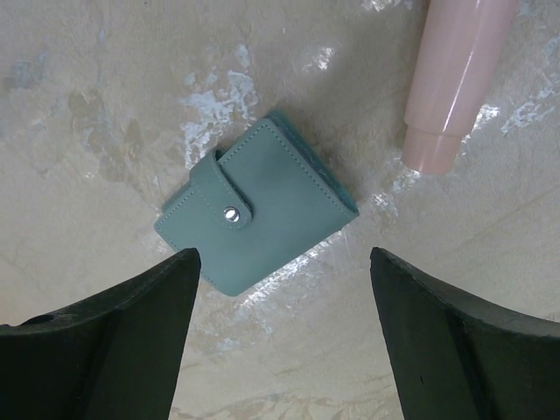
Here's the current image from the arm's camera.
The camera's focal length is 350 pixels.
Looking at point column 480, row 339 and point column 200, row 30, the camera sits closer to point column 480, row 339.
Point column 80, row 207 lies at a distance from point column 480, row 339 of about 25.3 cm.
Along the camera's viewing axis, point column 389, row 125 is 18.2 cm out.
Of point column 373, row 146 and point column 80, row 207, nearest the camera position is point column 373, row 146.
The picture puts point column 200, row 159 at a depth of 19.9 cm.
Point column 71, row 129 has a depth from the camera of 21.3 cm.
